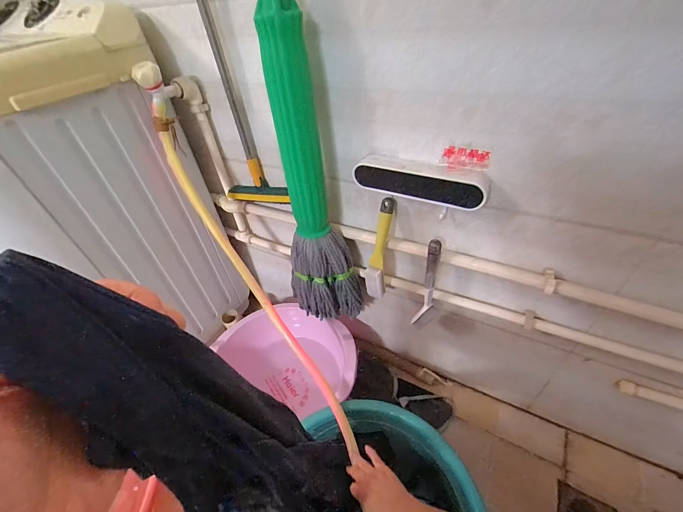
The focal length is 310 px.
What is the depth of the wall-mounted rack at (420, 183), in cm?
52.4
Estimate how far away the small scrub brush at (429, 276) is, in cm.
62.9
